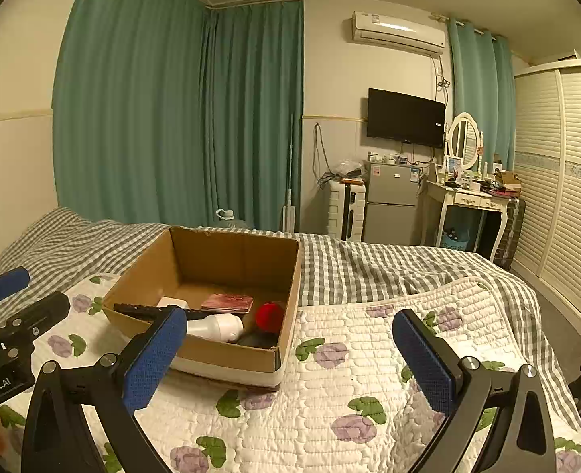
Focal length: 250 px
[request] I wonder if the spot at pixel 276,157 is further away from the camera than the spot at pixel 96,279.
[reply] yes
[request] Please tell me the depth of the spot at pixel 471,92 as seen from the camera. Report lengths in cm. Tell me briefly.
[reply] Approximately 154.3 cm.
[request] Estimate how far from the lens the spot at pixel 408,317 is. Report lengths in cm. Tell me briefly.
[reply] 9.0 cm.
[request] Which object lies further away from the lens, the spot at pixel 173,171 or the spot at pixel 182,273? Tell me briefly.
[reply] The spot at pixel 173,171.
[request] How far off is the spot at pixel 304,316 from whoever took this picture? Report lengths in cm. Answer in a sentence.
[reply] The spot at pixel 304,316 sits about 36.7 cm away.
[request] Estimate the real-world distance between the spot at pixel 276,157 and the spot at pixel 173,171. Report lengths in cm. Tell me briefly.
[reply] About 91.5 cm apart.
